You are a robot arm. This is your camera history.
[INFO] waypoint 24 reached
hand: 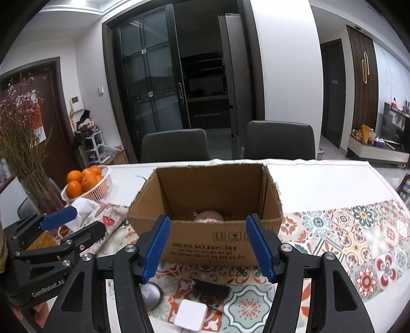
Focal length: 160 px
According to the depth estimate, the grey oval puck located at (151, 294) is 21 cm from the camera.
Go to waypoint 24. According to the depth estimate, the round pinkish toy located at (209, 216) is 35 cm from the camera.
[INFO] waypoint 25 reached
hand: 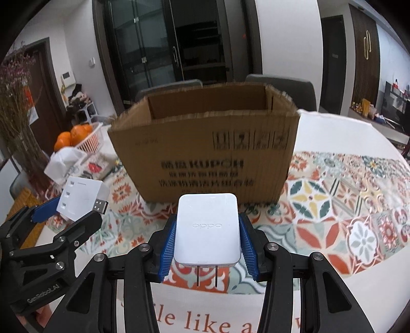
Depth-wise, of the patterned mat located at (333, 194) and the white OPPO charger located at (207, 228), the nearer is the white OPPO charger.
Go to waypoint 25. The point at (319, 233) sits 18 cm from the camera.
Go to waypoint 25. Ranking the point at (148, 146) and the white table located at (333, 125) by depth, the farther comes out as the white table located at (333, 125).
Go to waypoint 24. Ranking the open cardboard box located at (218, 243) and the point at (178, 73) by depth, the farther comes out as the point at (178, 73).
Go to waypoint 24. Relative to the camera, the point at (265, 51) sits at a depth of 92 cm.
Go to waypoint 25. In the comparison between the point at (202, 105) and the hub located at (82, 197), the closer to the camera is the hub located at (82, 197).
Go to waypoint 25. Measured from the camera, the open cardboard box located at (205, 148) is 17 cm away.
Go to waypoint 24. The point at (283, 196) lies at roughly 42 cm from the camera.
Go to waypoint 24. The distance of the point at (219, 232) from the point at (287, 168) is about 45 cm.
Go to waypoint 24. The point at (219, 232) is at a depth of 20 cm.
